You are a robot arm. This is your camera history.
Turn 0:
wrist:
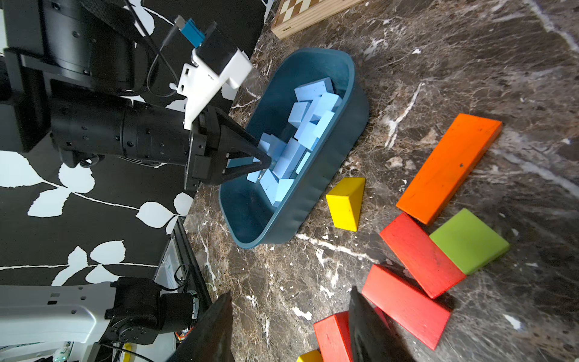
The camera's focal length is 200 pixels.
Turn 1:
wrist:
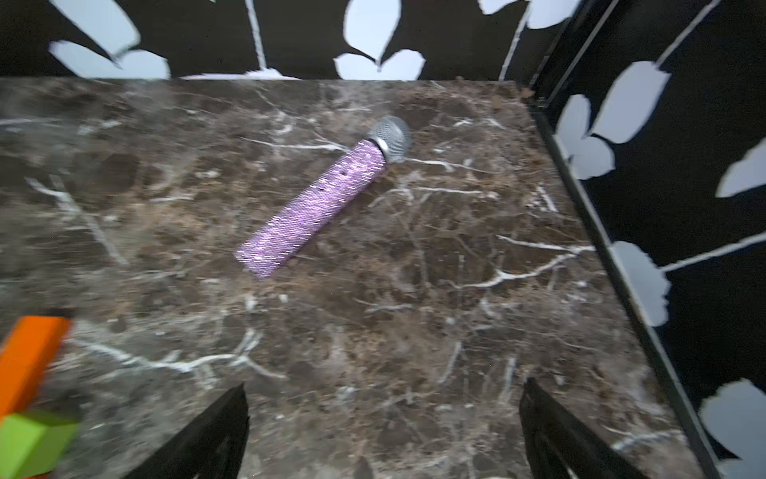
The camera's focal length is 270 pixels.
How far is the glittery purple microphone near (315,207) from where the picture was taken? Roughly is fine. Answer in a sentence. I'd say 267 millimetres.
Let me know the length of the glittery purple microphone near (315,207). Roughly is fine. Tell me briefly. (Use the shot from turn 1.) Around 225 millimetres long.
